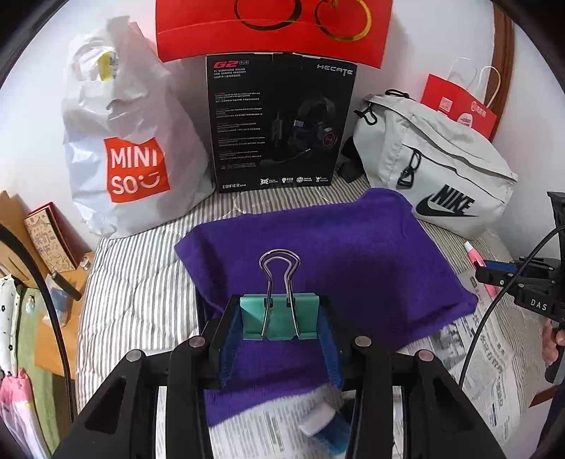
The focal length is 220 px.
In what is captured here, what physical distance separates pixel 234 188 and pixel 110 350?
31.4 centimetres

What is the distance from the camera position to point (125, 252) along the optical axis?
27.3cm

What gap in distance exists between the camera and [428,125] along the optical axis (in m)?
0.25

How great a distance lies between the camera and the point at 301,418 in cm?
16.2

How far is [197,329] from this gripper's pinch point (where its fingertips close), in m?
0.14

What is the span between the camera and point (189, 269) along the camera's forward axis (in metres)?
0.22

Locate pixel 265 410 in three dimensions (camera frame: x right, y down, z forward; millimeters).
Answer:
(-14, 162, 166)

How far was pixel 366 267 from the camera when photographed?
274 millimetres

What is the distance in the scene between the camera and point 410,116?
0.24 meters

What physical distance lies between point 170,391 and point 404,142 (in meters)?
0.38

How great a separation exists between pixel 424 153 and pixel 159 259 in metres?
0.44

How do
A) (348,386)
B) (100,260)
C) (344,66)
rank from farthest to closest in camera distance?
(100,260) > (344,66) > (348,386)

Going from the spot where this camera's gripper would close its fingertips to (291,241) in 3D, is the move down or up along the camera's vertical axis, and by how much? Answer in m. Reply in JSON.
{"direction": "up", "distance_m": 0.040}

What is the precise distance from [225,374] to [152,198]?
25.1cm

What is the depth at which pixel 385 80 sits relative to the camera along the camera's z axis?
1.000ft

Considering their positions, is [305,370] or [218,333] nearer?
[218,333]

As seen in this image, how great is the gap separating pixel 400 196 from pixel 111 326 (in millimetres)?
469

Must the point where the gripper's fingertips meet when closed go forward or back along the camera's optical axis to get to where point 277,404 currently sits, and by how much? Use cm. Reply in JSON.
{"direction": "forward", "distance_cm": 4.1}

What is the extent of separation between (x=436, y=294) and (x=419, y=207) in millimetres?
159

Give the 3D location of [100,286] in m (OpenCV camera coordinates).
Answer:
(-0.260, 0.060, 0.232)

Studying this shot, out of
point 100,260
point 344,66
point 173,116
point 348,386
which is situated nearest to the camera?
point 348,386

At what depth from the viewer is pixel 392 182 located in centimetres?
31.9

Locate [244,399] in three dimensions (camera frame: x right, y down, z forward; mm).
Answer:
(-30, 135, 152)

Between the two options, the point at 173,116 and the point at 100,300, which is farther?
the point at 100,300

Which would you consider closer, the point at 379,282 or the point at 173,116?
the point at 173,116

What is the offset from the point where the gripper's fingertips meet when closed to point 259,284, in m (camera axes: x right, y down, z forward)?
(-0.023, 0.012, 0.121)

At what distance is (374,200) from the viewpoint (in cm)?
31.9
